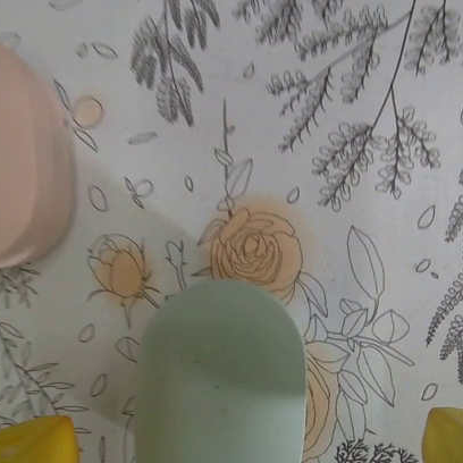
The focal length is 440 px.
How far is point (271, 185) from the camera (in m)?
0.125
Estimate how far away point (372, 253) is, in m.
0.122
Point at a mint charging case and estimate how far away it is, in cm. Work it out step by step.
Pixel: (220, 403)
Edge pixels: (134, 401), (305, 408)
Span in pixels = √((305 - 134)² + (408 - 401)²) = 171 px
Real span ≈ 4.0 cm
Distance = focal length · real span / span in pixels = 440 · 4.0 / 171 = 10.3 cm
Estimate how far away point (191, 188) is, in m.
0.127
